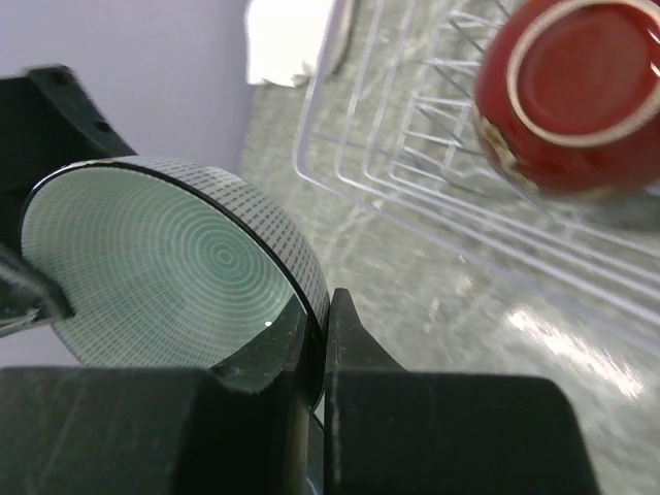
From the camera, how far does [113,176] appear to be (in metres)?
0.127

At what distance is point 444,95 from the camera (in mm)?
362

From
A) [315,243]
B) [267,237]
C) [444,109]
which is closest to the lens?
[267,237]

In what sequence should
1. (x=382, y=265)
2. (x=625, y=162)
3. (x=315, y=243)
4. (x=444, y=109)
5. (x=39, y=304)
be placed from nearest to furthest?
(x=39, y=304) → (x=625, y=162) → (x=444, y=109) → (x=382, y=265) → (x=315, y=243)

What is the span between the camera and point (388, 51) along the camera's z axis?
0.428 metres

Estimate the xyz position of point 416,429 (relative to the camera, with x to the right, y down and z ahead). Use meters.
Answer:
(0.006, 0.014, 0.031)

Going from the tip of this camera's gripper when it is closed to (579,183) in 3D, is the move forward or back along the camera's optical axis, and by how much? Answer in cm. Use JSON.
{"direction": "forward", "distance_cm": 3.7}

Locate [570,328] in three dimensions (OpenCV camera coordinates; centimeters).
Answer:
(15.2, 5.4, 26.3)

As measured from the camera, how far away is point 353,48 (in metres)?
0.479

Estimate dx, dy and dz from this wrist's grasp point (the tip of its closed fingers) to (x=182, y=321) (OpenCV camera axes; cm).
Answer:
(-6.0, 1.4, 2.1)

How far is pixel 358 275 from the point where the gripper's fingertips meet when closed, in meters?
0.295

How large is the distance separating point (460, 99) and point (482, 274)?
0.498 ft

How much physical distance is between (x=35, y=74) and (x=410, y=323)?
321 mm

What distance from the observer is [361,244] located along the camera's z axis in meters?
0.441

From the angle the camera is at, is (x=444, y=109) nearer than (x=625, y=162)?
No

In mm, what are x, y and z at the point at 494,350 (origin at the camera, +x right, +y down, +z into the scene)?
(118, 79, 306)

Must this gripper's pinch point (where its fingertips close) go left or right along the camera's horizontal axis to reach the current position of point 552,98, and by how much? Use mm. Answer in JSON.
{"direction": "right", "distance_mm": 96}

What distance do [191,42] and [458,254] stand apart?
588 mm

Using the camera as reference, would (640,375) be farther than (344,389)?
Yes

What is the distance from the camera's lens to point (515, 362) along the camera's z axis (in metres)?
0.292

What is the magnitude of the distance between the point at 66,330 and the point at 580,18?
0.236 metres

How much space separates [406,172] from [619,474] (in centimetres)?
27.7

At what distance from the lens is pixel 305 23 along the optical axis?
1.664ft

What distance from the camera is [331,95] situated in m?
0.509

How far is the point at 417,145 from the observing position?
0.386m

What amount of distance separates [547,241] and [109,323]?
0.871 feet

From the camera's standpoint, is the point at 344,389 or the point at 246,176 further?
the point at 246,176
